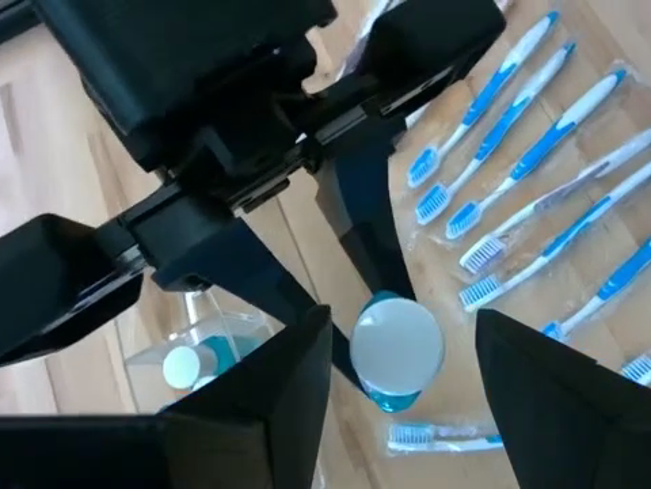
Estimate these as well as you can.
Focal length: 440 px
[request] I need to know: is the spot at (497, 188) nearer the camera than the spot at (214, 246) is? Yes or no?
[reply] no
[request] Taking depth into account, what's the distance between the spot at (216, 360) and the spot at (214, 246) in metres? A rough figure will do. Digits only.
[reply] 0.13
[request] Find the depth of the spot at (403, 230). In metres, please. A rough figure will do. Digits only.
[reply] 0.33
